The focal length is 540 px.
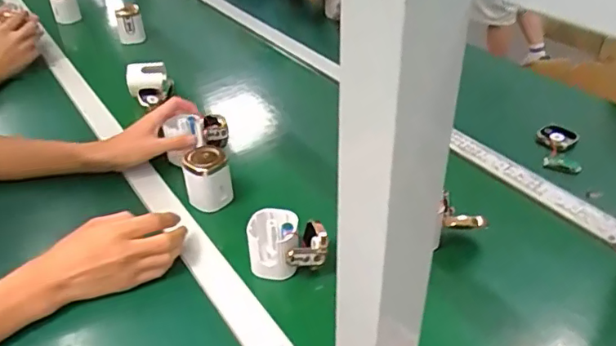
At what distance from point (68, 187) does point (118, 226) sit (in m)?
0.285

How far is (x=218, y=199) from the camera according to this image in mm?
732

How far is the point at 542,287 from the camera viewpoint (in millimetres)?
662

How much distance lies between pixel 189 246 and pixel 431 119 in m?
0.500

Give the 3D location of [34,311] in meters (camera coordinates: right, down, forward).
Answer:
(-0.292, 0.148, 0.574)

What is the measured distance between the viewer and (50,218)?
0.843m

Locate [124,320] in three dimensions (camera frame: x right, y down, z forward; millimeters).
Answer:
(-201, 162, 588)

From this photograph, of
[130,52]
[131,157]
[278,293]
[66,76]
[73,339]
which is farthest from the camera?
[130,52]

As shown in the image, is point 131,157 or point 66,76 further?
point 66,76

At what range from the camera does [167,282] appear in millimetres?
630

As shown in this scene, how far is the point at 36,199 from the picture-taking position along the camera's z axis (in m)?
0.834

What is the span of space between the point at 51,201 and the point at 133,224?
12.00 inches

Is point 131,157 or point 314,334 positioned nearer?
point 314,334

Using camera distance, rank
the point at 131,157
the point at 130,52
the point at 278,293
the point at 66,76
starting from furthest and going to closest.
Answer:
1. the point at 130,52
2. the point at 66,76
3. the point at 131,157
4. the point at 278,293

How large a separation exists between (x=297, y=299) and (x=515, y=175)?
38.2cm

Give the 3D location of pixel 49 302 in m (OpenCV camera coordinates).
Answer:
(-0.280, 0.140, 0.582)

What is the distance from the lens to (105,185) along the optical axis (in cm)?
84.5

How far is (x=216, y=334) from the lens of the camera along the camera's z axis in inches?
21.53

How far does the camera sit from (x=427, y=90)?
220mm

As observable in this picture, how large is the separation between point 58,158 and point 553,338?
0.724 m

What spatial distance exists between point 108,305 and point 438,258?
39.7 centimetres

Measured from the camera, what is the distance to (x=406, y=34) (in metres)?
0.198

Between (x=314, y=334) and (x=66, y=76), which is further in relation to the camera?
(x=66, y=76)
